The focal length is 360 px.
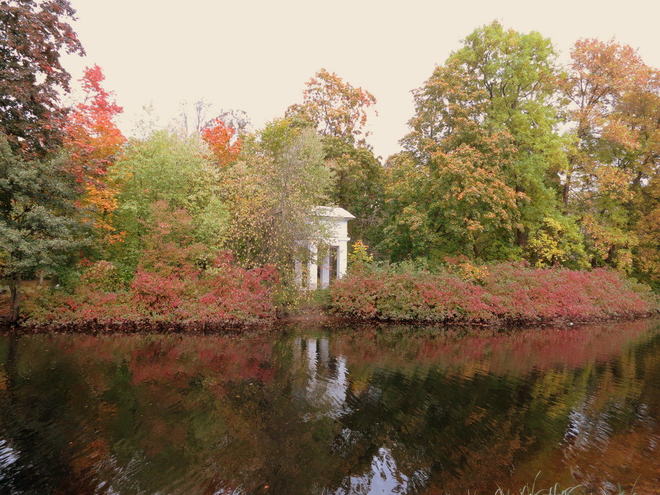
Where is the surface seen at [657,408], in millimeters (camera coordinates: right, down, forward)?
(6322, 3108, 6871)

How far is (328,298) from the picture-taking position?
50.6 ft

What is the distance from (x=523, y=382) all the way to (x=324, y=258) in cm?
903

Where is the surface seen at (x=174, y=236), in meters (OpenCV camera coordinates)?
(-5.81, -0.40, 13.27)

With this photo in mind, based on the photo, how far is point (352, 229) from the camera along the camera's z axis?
2520cm

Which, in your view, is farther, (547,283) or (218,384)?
(547,283)

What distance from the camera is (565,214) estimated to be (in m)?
20.5

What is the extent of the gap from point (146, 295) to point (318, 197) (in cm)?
734

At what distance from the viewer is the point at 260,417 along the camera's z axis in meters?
5.79

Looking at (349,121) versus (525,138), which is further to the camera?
(349,121)

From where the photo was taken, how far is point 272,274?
13234mm

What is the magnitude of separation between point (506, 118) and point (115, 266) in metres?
19.6

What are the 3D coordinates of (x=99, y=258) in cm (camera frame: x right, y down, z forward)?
(-849, 42, 1310)

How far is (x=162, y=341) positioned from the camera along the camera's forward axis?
10.7 m

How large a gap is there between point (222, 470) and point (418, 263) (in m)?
14.8

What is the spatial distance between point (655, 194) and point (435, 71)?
48.7 ft

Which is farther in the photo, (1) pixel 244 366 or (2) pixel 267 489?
(1) pixel 244 366

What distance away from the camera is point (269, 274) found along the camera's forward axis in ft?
42.9

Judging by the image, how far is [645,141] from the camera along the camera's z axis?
828 inches

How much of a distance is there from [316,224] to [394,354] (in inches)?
234

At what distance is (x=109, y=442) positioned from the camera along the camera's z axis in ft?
16.0

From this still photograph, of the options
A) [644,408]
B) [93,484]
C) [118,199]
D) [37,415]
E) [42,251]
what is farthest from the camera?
[118,199]

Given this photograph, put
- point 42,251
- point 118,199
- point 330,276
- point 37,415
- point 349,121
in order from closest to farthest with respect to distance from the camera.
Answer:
point 37,415 < point 42,251 < point 118,199 < point 330,276 < point 349,121
